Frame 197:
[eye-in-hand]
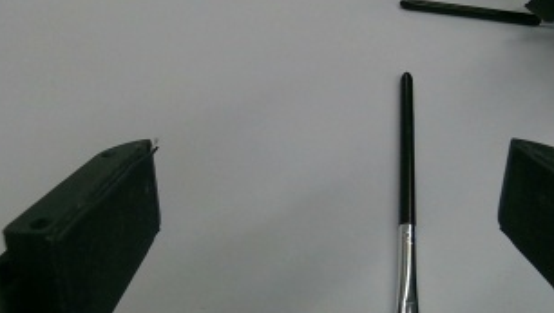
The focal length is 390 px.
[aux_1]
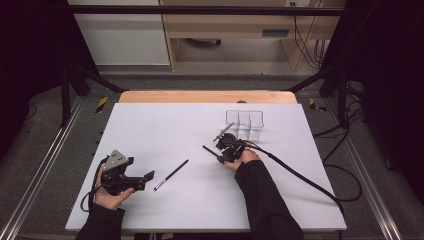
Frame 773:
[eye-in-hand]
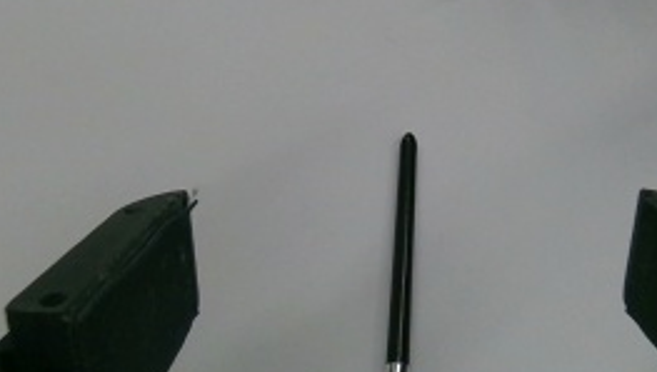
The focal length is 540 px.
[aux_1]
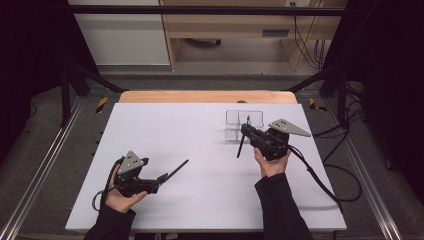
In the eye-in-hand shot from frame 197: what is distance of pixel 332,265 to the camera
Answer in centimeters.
16.8 centimeters

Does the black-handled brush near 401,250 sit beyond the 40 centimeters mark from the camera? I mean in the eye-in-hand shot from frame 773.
no

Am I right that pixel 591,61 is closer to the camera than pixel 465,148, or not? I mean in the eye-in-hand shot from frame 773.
no

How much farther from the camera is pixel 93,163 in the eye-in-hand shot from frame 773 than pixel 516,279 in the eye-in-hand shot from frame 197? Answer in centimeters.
6.3 centimeters

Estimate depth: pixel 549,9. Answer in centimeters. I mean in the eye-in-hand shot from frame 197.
25.4 centimeters

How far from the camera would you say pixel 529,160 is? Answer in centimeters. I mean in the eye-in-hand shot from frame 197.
8.4 centimeters

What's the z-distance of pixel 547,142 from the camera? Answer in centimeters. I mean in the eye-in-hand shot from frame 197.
21.2 centimeters

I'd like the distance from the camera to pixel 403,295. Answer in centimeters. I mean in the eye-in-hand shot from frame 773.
18.5 centimeters

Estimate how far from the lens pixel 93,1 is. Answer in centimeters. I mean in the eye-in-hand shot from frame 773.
30.2 centimeters

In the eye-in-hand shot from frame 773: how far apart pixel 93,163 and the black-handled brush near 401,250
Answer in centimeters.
13.3 centimeters

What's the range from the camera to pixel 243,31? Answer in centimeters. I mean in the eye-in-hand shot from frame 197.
25.3 centimeters

